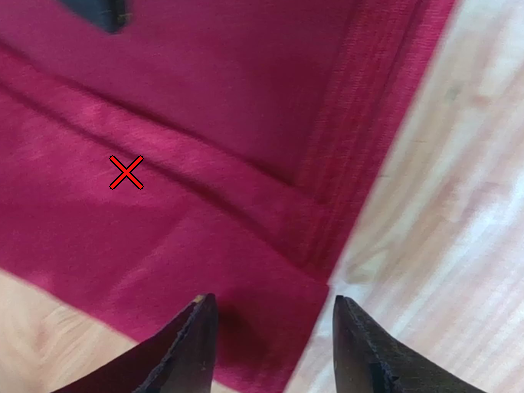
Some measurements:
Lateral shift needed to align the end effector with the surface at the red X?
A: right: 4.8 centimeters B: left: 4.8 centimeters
B: left: 4.8 centimeters
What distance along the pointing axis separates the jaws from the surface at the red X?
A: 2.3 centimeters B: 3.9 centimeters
B: 3.9 centimeters
